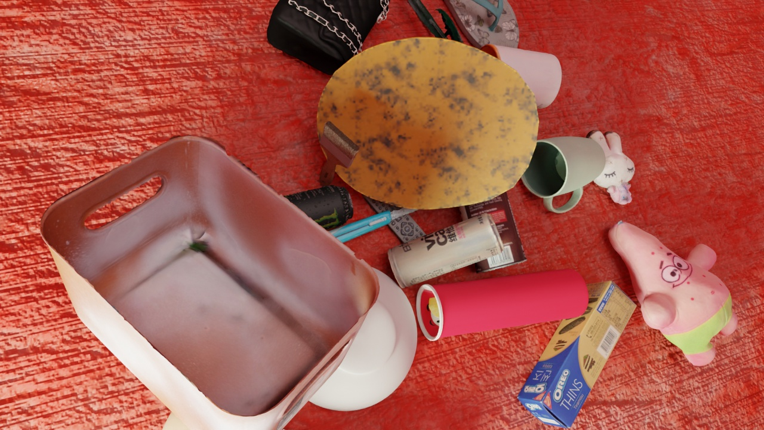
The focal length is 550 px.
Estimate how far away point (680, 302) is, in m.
0.753
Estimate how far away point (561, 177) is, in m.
0.750
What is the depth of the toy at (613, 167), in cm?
84.4
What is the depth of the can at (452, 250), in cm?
67.9
